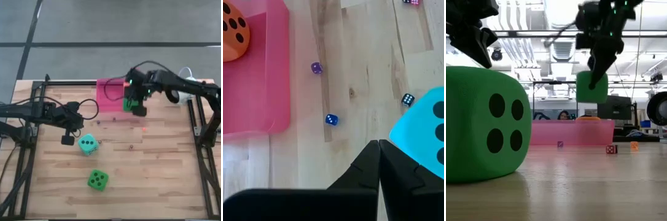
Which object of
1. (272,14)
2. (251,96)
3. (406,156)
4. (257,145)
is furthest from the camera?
(251,96)

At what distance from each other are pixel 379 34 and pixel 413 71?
8.1 cm

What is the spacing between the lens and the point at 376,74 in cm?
28.9

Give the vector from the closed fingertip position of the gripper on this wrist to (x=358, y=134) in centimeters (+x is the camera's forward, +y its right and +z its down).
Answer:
(17.2, 1.0, 1.4)

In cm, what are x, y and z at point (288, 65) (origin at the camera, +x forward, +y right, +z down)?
(34.4, -7.3, -7.5)

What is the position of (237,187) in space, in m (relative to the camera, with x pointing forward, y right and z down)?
(0.331, -0.148, 0.121)

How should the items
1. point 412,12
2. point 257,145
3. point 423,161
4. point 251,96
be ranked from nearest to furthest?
point 423,161 → point 412,12 → point 257,145 → point 251,96

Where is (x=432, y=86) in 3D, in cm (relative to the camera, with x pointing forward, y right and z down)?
(25.6, 13.5, -3.3)

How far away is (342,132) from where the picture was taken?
288 mm

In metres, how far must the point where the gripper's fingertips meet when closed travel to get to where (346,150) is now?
0.177

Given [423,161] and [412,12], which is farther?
[412,12]

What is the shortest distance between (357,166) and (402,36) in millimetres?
270

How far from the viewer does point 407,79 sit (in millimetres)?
270

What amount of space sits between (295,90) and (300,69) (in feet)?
0.123

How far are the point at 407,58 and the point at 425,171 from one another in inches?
9.62

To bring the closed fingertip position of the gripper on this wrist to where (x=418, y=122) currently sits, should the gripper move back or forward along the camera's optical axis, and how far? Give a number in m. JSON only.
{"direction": "forward", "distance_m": 0.073}

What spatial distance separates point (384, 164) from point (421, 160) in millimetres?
106

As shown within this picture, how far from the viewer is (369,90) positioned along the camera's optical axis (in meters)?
0.288

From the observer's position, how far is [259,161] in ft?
1.075

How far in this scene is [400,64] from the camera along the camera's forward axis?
0.915 feet

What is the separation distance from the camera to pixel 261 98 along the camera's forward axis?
35.3cm

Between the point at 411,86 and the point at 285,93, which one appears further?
the point at 285,93

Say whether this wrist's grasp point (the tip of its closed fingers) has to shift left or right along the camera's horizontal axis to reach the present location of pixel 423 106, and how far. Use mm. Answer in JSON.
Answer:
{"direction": "right", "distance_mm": 61}

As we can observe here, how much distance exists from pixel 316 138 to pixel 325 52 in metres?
0.140

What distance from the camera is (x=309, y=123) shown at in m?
0.311

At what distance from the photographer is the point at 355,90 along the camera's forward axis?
0.970 ft
